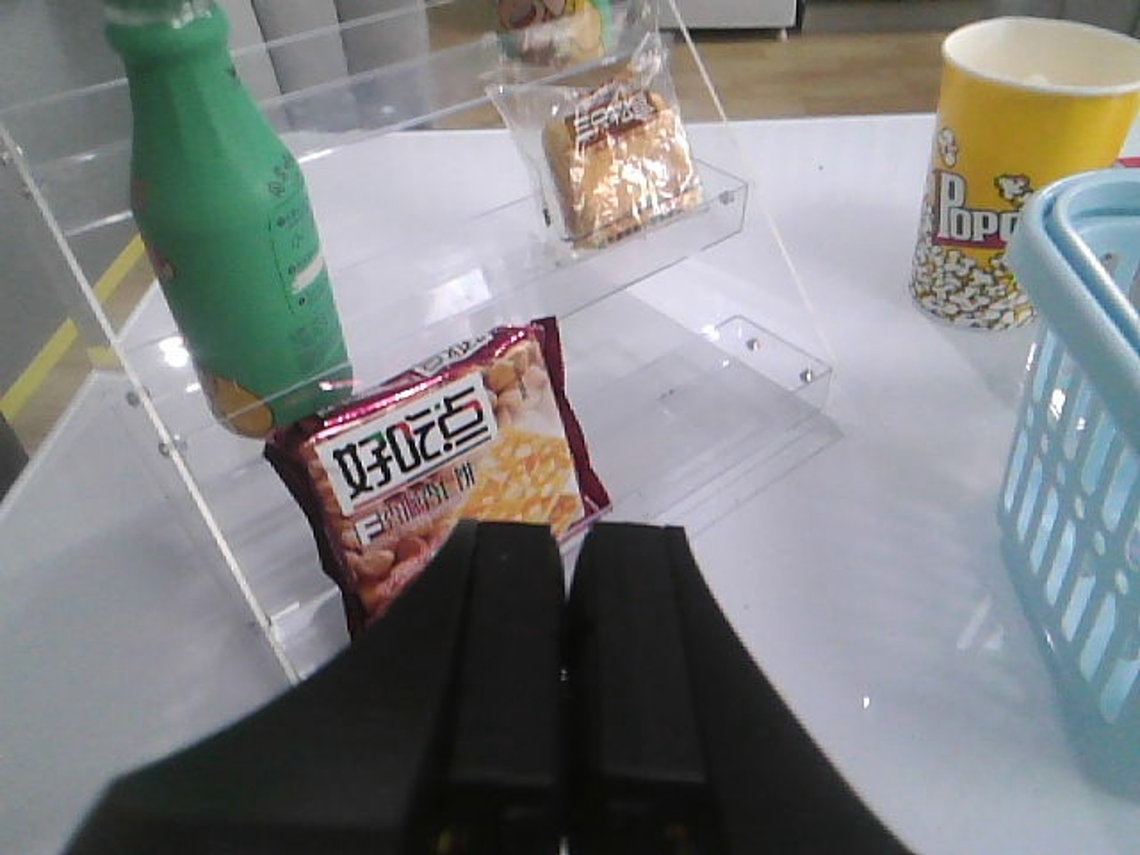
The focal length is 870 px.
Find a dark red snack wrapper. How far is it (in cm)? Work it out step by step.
Position in the image: (472, 435)
Edge pixels: (313, 531), (573, 413)
Apparent span = √((573 − 313)² + (531 − 413)²) = 286 px
True span ≈ 13.3 cm
Distance from the camera = focal length × true span ÷ apparent span = 870 × 13.3 ÷ 286 = 40.5 cm
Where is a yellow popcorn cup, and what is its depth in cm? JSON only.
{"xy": [1039, 98], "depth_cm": 48.3}
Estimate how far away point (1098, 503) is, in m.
0.34
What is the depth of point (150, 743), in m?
0.39
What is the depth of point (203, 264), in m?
0.33
